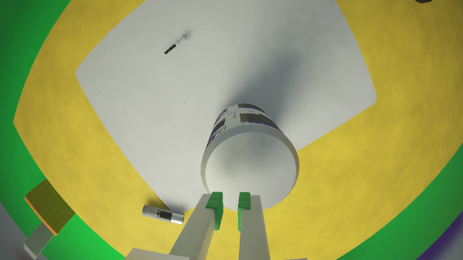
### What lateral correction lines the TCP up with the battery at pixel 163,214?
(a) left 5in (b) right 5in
(a)

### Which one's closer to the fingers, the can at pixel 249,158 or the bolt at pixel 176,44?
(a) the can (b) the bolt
(a)

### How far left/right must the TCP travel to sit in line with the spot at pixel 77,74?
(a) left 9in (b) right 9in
(a)

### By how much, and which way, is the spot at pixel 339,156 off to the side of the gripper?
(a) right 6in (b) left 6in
(a)

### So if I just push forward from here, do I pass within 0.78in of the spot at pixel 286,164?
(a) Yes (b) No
(b)

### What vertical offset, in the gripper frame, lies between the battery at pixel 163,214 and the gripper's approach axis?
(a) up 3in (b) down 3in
(b)

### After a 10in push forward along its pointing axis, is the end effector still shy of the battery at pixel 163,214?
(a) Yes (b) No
(b)

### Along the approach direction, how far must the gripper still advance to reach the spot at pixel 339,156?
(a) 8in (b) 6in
(b)

